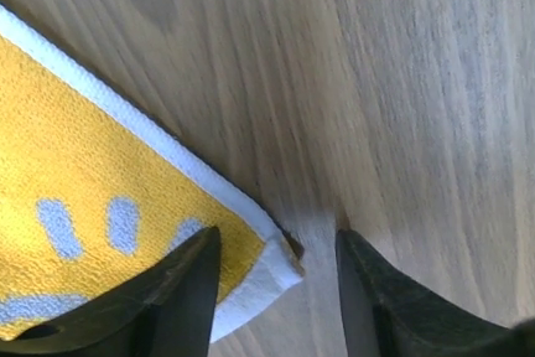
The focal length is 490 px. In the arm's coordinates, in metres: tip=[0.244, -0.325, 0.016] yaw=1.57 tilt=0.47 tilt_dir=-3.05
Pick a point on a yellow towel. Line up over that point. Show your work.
Yellow towel: at (41, 190)
Spot straight below the gripper: (278, 236)
Error right in the image ≈ -0.069 m
Error up in the image ≈ 0.017 m
Image right, in the arm's axes = (cos(yaw), sin(yaw)) = (cos(1.57), sin(1.57)) = (0.001, 1.000)
Image up, in the arm's axes = (-sin(yaw), cos(yaw)) = (-1.000, 0.001)
Move = error right × image right + error up × image up = -0.069 × (0.001, 1.000) + 0.017 × (-1.000, 0.001) = (-0.017, -0.069) m
Target = tip + move = (0.244, -0.325) + (-0.017, -0.069) = (0.227, -0.394) m
Length of the move = √((-0.017)² + (-0.069)²) = 0.071 m
Lined up already (within 0.02 m)? 0.071 ≥ 0.02, so no
